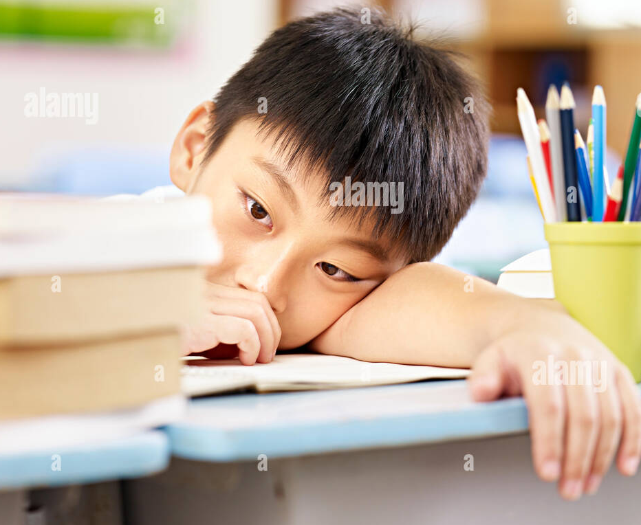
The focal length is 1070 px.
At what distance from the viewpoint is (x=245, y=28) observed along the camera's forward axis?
518 centimetres

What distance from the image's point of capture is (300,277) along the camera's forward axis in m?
0.87

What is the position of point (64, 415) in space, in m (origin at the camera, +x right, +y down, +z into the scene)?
(-0.12, 0.07, 0.49)

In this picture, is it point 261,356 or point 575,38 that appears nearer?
point 261,356

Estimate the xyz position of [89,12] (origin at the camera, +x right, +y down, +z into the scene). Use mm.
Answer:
(-975, -1057, 4518)

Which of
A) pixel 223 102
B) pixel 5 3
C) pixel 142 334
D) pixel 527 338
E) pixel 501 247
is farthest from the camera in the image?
pixel 5 3

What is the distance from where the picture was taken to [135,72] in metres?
4.73

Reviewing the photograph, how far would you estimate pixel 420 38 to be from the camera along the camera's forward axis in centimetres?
107

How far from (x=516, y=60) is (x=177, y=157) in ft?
13.5

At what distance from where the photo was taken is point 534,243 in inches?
99.6

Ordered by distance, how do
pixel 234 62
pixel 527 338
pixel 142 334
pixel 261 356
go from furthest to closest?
pixel 234 62 > pixel 261 356 > pixel 527 338 > pixel 142 334

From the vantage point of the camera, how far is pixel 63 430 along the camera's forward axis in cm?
49

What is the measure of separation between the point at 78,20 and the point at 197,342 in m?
4.01

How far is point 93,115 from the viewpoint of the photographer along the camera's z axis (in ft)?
15.0

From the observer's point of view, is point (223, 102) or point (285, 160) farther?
point (223, 102)

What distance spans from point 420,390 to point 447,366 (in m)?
0.11

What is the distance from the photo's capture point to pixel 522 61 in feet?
16.3

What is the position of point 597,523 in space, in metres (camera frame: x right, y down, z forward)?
(0.17, 0.16, 0.65)

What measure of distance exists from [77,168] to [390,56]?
229cm

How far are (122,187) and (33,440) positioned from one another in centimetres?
265

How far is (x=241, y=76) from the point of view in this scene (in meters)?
1.05

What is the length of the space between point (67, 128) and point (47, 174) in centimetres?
87

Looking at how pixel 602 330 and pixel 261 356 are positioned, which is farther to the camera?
pixel 261 356
